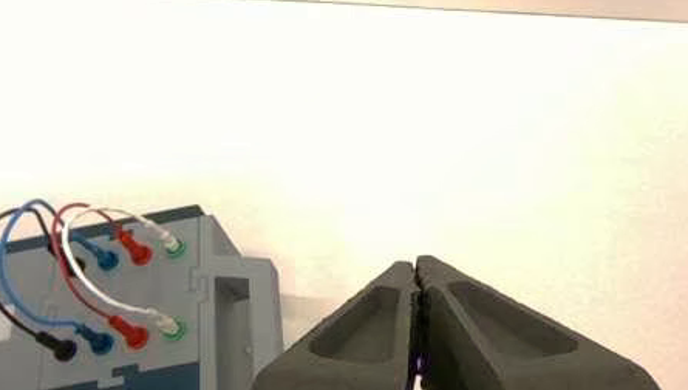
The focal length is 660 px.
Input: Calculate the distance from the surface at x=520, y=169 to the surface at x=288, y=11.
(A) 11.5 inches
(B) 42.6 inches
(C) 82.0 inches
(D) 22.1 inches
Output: A
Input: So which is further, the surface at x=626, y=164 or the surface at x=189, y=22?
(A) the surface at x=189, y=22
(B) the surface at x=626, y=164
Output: A
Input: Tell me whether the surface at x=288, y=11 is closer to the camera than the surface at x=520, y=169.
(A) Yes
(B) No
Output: B
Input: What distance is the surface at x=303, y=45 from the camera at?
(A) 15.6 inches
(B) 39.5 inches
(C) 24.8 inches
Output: C
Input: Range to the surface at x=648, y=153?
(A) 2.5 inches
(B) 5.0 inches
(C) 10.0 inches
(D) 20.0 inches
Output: D
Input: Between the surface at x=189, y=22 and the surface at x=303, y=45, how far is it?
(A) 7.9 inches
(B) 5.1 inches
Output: B
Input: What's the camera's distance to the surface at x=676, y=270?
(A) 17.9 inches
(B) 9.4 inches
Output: A
